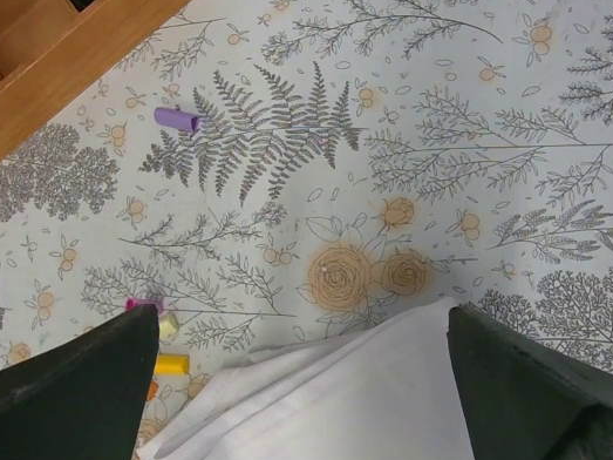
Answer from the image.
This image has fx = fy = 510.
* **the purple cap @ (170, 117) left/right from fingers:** 9.4 cm left
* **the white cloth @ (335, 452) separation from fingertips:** 16.7 cm
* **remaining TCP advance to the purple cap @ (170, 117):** 21.8 cm
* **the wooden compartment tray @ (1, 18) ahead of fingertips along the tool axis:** 30.6 cm
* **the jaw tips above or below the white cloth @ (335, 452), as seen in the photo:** Above
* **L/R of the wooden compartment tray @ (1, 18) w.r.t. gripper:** Left
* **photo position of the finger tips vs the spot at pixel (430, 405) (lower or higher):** Higher
